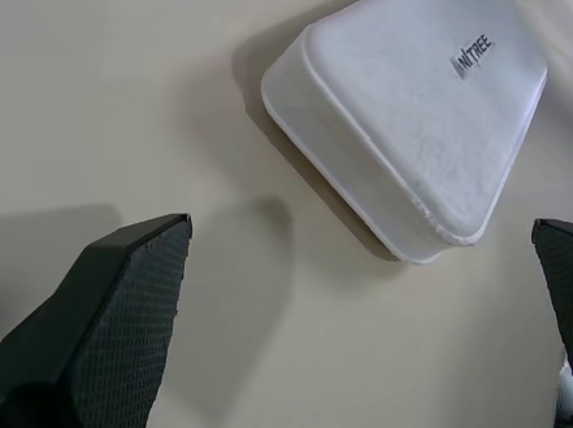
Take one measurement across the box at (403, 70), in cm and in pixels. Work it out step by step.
True size ≈ 8.1 cm
Edge pixels: (347, 7), (504, 184)
Size in the image = sqrt((504 - 347)^2 + (184 - 7)^2) = 237 px
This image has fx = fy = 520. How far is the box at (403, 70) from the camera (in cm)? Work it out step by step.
Depth = focal length * true size / size in the image = 520 * 8.1 / 237 = 17.8 cm
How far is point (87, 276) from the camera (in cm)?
7.0
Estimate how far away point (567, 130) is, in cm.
31.2
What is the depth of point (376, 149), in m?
0.149
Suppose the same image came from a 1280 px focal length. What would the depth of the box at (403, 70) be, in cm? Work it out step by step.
Depth = focal length * true size / size in the image = 1280 * 8.1 / 237 = 43.7 cm
